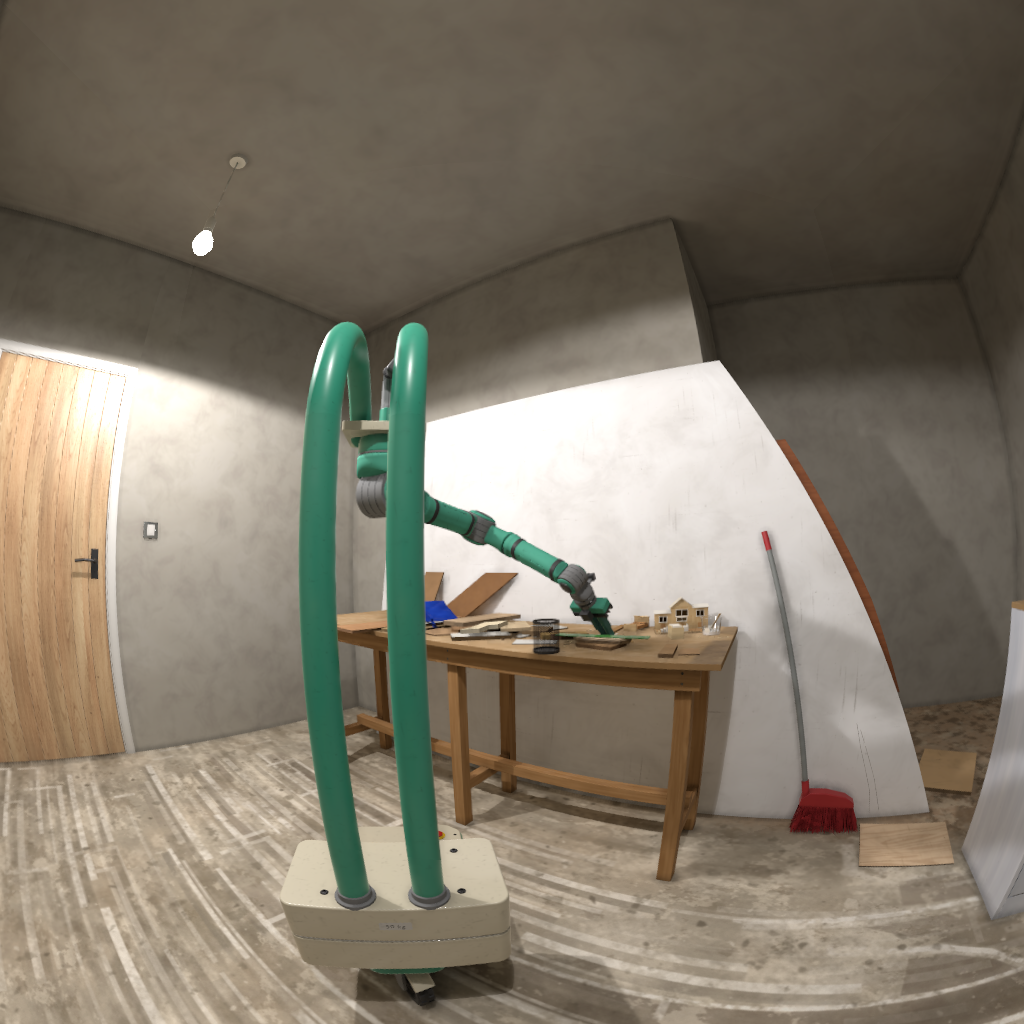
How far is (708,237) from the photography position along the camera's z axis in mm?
2022

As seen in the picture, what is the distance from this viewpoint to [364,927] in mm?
535

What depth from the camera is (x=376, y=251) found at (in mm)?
2188

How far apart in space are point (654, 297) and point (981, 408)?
2.34 m

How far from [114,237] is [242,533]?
1.99 meters

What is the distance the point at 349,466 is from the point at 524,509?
1525 mm

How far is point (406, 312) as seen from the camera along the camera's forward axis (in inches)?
114.51

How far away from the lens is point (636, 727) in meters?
1.63

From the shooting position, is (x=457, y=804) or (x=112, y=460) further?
(x=112, y=460)

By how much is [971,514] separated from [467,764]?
313.5 centimetres

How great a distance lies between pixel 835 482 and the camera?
7.371ft

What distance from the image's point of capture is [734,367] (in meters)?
2.64

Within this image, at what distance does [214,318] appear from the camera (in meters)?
2.11

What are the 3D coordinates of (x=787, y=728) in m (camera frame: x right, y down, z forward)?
(1.027, 0.807, 1.308)

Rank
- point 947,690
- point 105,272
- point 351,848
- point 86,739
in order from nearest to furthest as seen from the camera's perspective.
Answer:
point 351,848 → point 86,739 → point 105,272 → point 947,690

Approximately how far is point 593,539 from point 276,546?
1.89 m

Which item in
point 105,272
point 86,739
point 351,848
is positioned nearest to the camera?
point 351,848

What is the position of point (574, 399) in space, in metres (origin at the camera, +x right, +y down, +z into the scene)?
(0.306, -0.552, 2.129)

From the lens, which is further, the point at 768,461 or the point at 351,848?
the point at 768,461

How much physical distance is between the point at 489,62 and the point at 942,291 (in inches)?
122.74

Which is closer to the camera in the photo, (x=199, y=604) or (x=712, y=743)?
(x=712, y=743)

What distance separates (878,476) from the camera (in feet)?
6.84

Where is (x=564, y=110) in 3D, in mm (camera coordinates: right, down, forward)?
(211, -1614, 1274)
